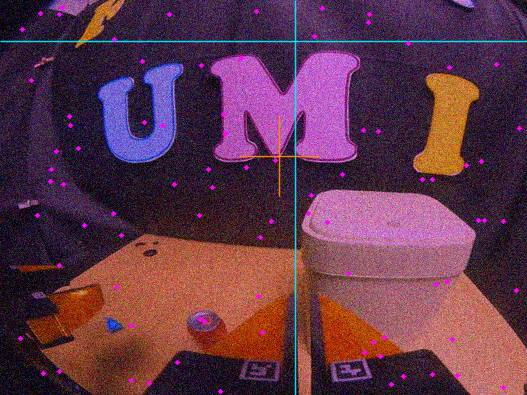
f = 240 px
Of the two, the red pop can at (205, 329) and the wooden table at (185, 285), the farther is the wooden table.
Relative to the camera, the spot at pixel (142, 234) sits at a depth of eighty-nine centimetres.
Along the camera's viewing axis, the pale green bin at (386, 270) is nineteen centimetres out.
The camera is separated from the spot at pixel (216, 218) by seventy-two centimetres.
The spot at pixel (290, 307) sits thirteen centimetres from the camera.
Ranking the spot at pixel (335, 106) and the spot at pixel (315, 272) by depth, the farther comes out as the spot at pixel (335, 106).
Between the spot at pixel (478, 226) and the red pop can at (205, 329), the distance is seventy-nine centimetres.
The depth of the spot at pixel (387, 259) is nineteen centimetres.
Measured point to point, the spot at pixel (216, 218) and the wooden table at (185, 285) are twenty-five centimetres apart.
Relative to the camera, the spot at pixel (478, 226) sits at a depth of fifty centimetres.
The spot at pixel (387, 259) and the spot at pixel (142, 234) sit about ninety-five centimetres from each other.
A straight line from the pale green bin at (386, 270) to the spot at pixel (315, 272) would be seven centimetres long.
